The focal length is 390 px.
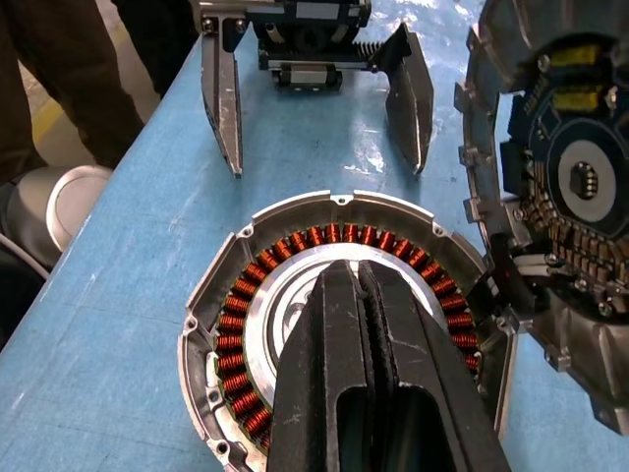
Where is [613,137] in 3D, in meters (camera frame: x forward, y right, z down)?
(0.073, 0.058, -0.019)

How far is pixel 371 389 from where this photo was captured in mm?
60

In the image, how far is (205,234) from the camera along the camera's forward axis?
189 millimetres

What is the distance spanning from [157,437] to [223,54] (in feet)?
0.54

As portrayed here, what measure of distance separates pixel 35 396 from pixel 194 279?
0.242ft

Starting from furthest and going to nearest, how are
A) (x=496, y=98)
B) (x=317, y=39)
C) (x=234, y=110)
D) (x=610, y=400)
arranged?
(x=317, y=39)
(x=234, y=110)
(x=496, y=98)
(x=610, y=400)

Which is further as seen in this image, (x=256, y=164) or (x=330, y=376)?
(x=256, y=164)

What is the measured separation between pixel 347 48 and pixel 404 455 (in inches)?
8.47

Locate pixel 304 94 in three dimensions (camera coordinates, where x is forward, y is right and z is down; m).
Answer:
(0.245, -0.004, -0.089)

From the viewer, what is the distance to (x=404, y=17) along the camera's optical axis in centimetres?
29.5

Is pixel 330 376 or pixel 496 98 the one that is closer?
pixel 330 376

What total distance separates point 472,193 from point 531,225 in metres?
0.03

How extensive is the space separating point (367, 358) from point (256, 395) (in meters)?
0.06

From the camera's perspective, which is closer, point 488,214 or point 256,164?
point 488,214

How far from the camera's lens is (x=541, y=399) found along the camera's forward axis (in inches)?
5.81

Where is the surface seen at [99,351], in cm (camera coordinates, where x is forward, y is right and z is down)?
(15.8, -8.6, 4.8)

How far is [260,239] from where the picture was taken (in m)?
0.14

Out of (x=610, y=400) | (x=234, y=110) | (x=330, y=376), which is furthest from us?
(x=234, y=110)

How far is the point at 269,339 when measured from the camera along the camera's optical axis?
12.0cm

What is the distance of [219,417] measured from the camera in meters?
0.11

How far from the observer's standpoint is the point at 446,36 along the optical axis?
28.2 centimetres

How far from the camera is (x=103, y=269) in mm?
179

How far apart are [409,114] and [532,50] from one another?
0.375 feet
